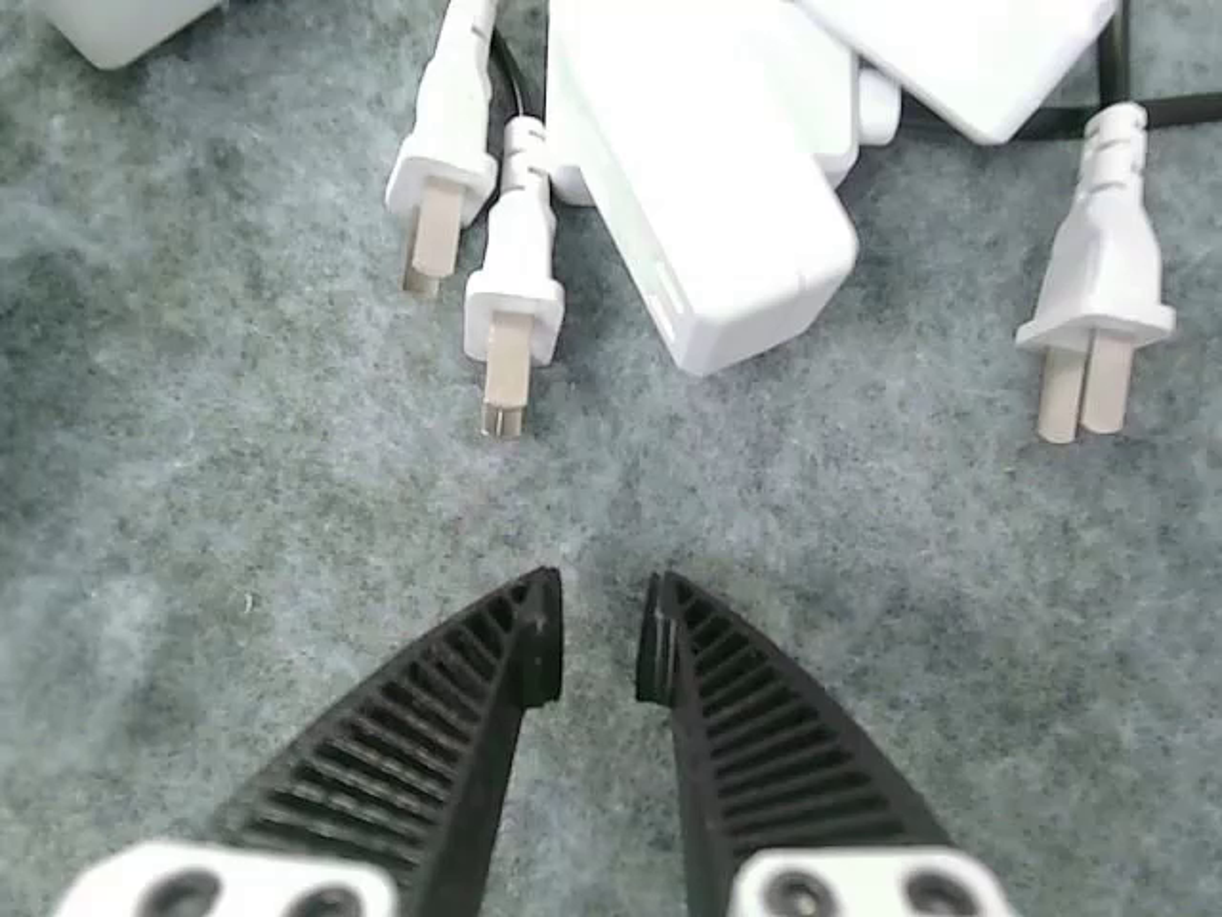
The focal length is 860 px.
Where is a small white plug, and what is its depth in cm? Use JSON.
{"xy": [516, 300], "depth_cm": 12.8}
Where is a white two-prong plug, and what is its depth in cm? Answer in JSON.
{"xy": [443, 180], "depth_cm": 13.7}
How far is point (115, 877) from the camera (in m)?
0.071
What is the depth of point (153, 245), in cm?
14.5
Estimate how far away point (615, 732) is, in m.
0.134
